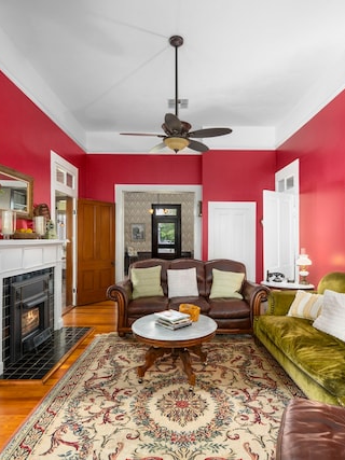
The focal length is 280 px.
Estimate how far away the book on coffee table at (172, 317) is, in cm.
279.5
